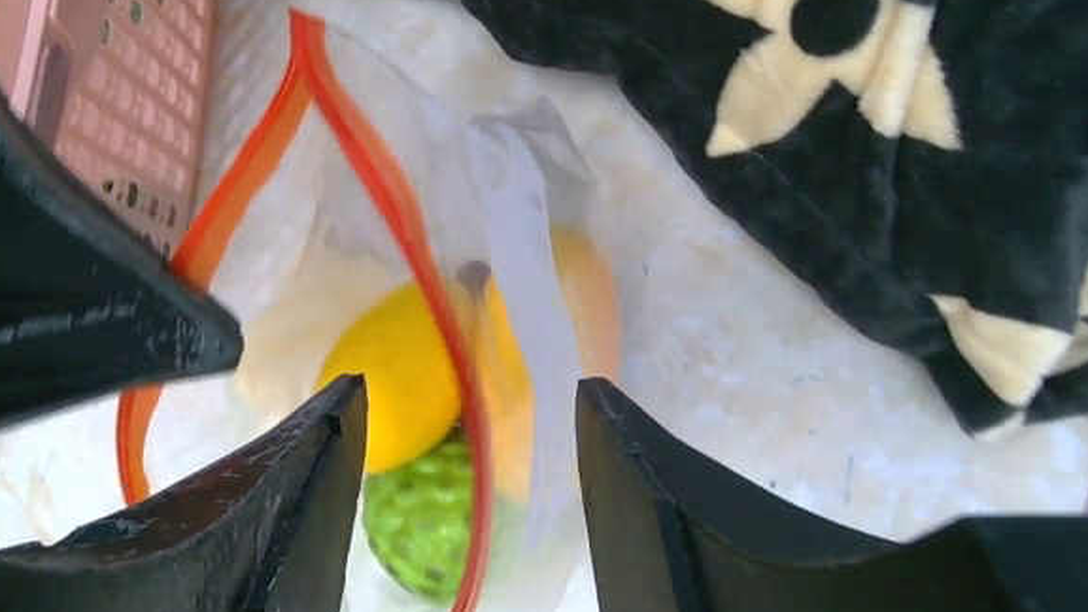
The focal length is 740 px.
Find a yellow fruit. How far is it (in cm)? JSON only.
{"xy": [391, 346], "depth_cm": 29.8}
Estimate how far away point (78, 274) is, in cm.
16.1
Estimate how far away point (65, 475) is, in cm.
43.4
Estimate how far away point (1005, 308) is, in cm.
31.2
